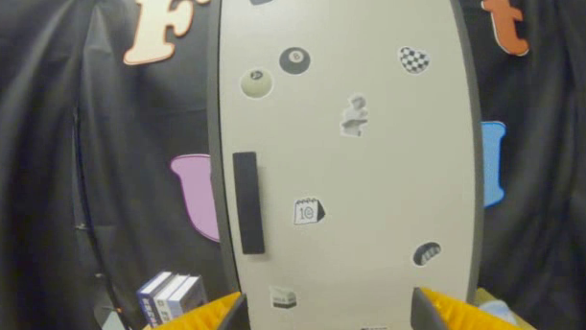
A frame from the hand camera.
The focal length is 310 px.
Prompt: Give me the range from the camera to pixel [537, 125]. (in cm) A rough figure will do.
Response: around 83 centimeters

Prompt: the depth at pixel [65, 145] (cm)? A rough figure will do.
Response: around 82 centimeters

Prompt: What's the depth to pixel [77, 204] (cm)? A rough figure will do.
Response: around 85 centimeters

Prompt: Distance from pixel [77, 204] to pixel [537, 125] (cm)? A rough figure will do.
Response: around 157 centimeters

